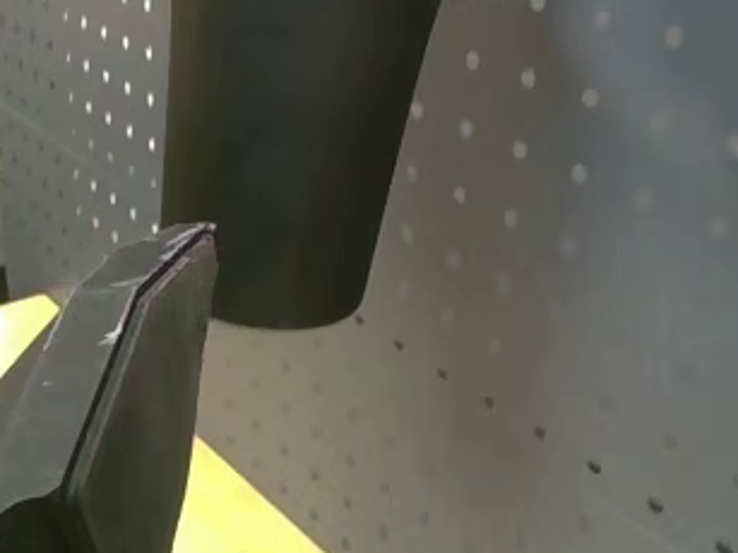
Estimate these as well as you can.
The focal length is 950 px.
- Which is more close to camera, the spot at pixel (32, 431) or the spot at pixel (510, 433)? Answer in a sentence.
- From the camera's viewpoint, the closer of the spot at pixel (32, 431) and the spot at pixel (510, 433) is the spot at pixel (32, 431).
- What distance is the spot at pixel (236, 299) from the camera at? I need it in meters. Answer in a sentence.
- From the look of it, the spot at pixel (236, 299) is 0.26 m from the camera.
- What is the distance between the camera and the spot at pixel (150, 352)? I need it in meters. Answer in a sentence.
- The distance between the lens and the spot at pixel (150, 352) is 0.10 m.
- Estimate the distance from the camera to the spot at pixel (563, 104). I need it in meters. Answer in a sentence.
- Looking through the camera, the spot at pixel (563, 104) is about 0.29 m away.
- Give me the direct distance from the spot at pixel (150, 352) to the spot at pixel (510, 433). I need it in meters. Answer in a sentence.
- The straight-line distance between the spot at pixel (150, 352) and the spot at pixel (510, 433) is 0.26 m.
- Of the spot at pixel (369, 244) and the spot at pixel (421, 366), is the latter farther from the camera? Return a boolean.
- true
